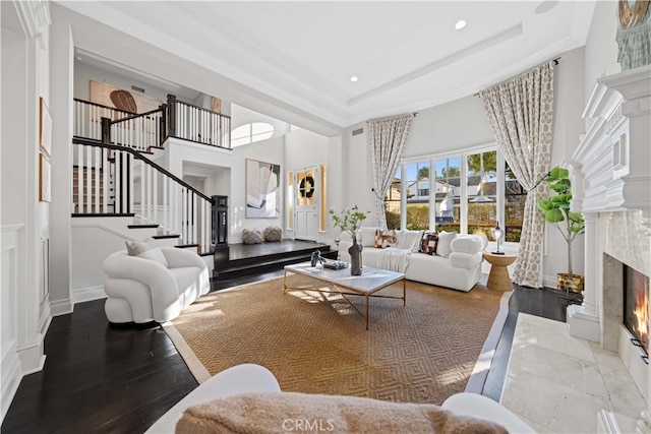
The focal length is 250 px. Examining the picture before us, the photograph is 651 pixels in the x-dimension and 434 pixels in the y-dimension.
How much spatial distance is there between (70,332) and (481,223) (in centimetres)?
551

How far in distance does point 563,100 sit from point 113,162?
6555 millimetres

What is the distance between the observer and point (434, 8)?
2879 millimetres

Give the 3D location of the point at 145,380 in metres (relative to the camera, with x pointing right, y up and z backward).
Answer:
(-1.17, -1.06, -1.64)

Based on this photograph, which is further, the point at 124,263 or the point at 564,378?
the point at 124,263

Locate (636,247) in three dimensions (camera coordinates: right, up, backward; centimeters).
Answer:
(187, -18, -152)

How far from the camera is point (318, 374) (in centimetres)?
171

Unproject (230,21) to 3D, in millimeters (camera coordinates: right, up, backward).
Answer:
(-1167, 2396, -3105)

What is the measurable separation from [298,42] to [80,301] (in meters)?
4.23

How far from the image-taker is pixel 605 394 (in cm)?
153

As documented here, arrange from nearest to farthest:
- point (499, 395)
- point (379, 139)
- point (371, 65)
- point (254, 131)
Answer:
point (499, 395) → point (371, 65) → point (379, 139) → point (254, 131)

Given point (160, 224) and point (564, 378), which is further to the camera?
point (160, 224)

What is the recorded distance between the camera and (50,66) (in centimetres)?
261

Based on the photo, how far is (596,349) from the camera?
2.04 metres

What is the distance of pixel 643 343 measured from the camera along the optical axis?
1.59 meters

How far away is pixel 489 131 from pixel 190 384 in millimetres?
5111

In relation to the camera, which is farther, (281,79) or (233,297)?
(281,79)

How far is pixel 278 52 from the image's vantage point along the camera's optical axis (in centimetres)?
369

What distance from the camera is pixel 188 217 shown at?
404 centimetres

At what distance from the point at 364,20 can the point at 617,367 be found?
4023mm

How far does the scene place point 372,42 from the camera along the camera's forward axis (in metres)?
3.47

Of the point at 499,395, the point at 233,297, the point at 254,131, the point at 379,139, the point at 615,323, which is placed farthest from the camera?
the point at 254,131

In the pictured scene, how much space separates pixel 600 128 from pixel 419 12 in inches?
93.5
